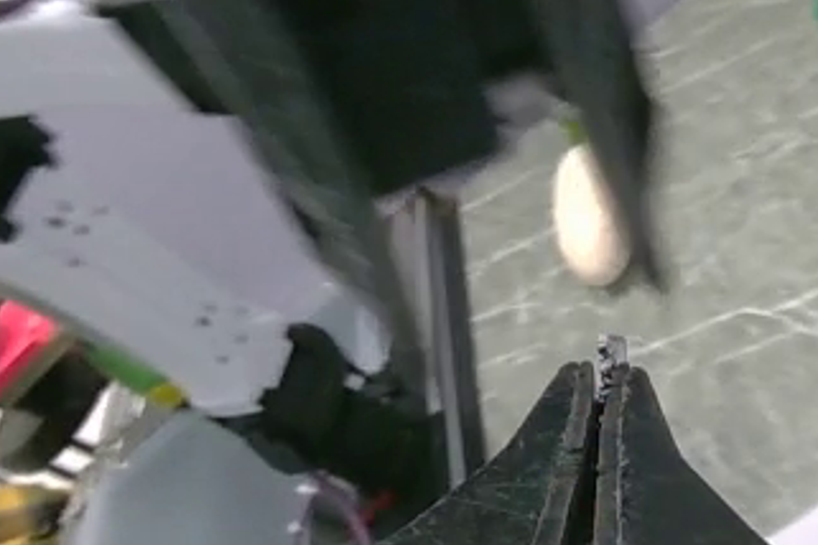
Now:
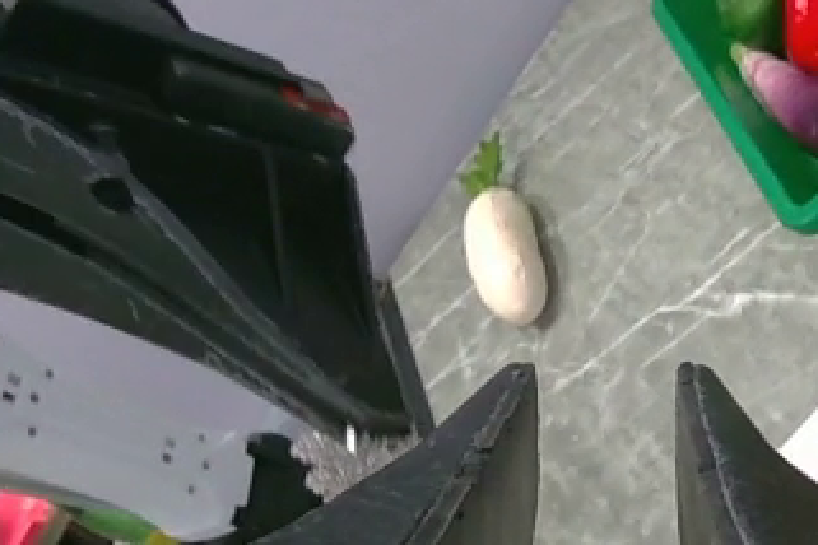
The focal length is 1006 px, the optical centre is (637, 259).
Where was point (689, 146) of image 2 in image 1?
[814, 152]
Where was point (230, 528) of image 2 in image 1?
[256, 408]
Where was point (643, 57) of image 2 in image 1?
[783, 48]
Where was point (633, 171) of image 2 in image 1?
[746, 161]
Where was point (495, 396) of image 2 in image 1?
on the gripper
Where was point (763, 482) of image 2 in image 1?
on the gripper
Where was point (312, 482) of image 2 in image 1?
[353, 384]
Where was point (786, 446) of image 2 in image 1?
out of view
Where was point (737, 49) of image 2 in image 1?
out of view
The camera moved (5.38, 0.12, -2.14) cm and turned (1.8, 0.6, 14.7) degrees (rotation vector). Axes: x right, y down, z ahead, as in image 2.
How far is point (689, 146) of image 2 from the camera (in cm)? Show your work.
Match in image 1: (814, 152)
Lens distortion: small
With the camera's turn undone = (814, 152) rotated by (-1.8, -0.6, -14.7) degrees = (774, 144)
Parallax in x = 774 - 689 = 85 px
Pixels from centre = 774 - 637 = 137 px
Depth = (focal length * move right - pixels from centre * move ahead) / parallax = (1006 * 5.38 - 137 * (-2.14)) / 85 = (5412.28 - (-293.18)) / 85 = 5705.46 / 85 = 67.1 cm
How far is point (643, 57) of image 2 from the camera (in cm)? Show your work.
Match in image 1: (783, 48)
Lens distortion: small
With the camera's turn undone = (783, 48) rotated by (-1.8, -0.6, -14.7) degrees = (718, 52)
Parallax in x = 718 - 643 = 75 px
Pixels from centre = 718 - 637 = 81 px
Depth = (focal length * move right - pixels from centre * move ahead) / parallax = (1006 * 5.38 - 81 * (-2.14)) / 75 = (5412.28 - (-173.34)) / 75 = 5585.62 / 75 = 74.5 cm
